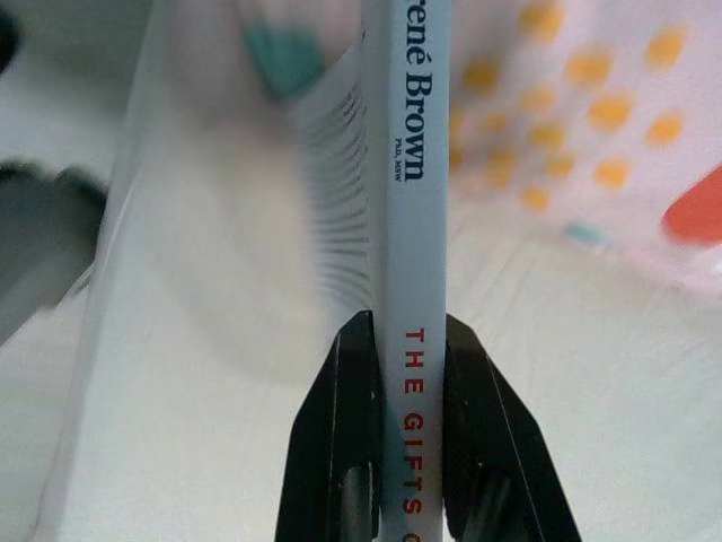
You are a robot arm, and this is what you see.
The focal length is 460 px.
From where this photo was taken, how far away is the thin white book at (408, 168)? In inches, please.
That's 3.0 in.
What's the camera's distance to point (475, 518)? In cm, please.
Looks like 6.7 cm.
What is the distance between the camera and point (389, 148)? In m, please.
I'd say 0.076 m.
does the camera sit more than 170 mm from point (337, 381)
No.
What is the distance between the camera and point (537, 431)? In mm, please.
Its depth is about 70 mm.
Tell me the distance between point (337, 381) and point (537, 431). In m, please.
Roughly 0.032 m in a straight line.
